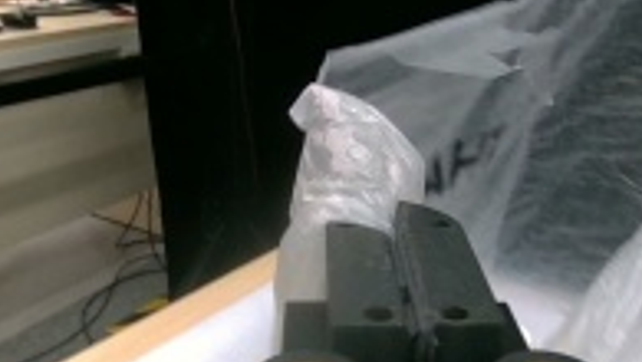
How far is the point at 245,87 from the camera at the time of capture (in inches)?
63.88

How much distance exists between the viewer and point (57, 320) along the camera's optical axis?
199.0cm

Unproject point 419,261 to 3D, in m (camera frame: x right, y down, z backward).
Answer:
(0.013, 0.011, -0.095)

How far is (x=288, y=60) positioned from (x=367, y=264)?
1.650 m

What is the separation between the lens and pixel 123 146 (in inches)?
82.10

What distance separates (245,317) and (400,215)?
21.28 inches

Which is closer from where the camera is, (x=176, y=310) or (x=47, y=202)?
(x=176, y=310)

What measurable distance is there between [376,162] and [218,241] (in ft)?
5.504

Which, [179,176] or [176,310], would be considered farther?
[179,176]

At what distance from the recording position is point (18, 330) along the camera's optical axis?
1.927 m

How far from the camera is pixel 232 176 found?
5.637ft

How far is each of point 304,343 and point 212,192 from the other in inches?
65.89

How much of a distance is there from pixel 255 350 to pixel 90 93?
1511 millimetres

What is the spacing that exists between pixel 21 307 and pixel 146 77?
2.887 feet

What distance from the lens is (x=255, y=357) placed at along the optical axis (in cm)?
58.4

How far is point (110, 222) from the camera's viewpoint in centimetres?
237.7

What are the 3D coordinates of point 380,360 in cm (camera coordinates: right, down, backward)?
(0.7, 2.1, -8.1)

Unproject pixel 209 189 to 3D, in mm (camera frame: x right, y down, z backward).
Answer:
(-270, 22, -1732)

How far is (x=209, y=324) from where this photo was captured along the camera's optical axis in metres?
0.631

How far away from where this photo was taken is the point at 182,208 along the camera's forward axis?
5.640 feet
